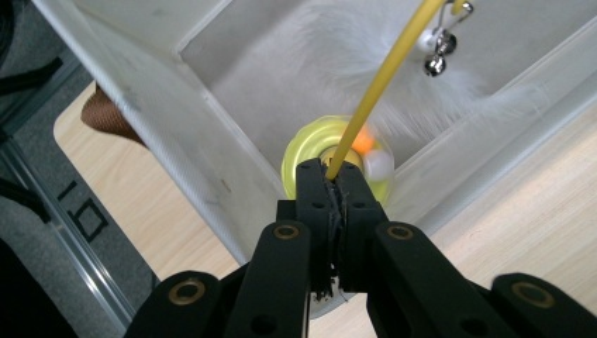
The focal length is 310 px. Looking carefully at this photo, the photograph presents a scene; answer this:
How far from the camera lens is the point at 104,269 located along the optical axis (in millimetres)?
1100

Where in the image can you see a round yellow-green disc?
[299,151]

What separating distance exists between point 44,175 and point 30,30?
1.787 ft

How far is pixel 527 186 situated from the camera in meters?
0.309

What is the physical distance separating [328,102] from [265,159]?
0.094m

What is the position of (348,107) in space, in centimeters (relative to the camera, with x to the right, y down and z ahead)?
(5.3, -6.6, 32.8)

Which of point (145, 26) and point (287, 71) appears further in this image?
point (287, 71)

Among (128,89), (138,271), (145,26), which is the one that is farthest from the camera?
(138,271)

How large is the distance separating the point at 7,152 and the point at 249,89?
1322mm

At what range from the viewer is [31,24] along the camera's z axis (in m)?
1.134

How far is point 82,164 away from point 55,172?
97.6 cm

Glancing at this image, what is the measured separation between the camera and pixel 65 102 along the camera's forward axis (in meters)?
1.121

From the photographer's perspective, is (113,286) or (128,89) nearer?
(128,89)

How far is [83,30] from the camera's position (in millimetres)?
185

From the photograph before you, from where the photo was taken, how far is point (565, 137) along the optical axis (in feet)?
0.997

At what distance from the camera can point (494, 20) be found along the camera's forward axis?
30.4 centimetres

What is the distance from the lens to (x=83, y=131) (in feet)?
1.267

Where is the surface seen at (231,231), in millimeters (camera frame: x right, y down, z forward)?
(-33, 30, 148)
